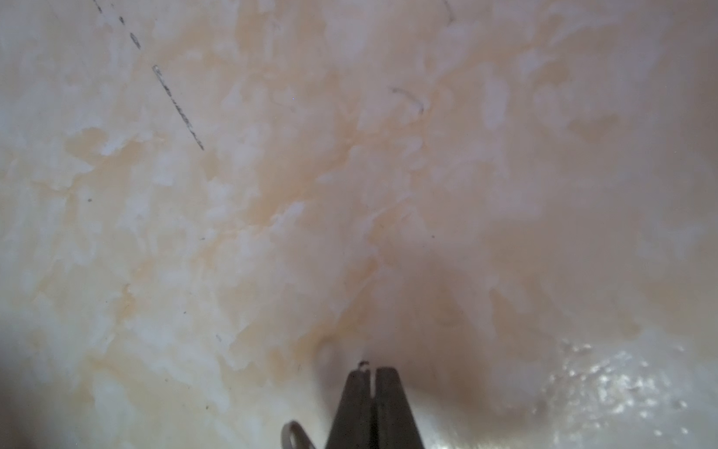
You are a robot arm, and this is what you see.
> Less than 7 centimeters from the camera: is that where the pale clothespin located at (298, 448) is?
no
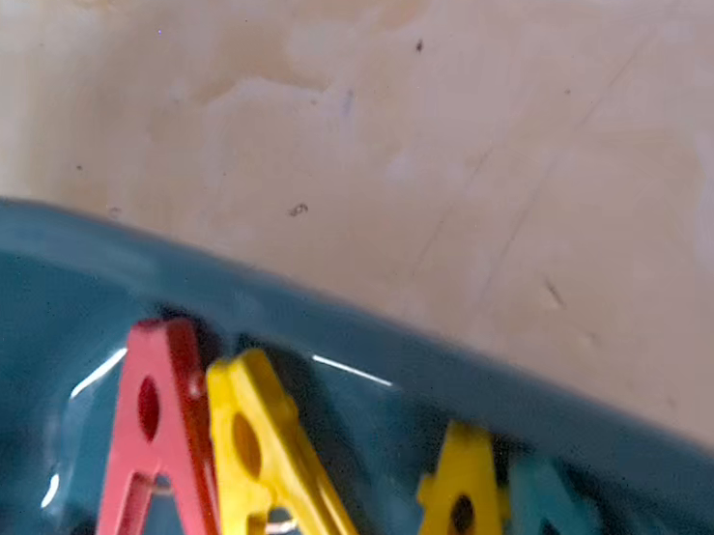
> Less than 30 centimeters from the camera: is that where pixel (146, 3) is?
yes
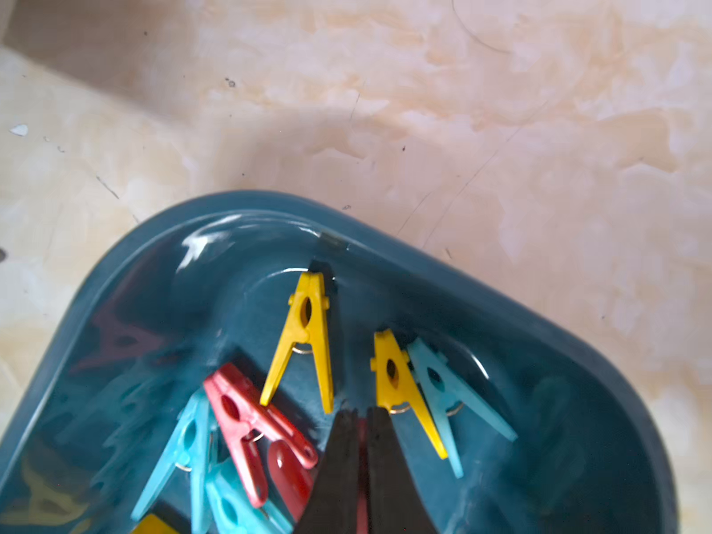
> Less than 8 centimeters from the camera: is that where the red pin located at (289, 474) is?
no
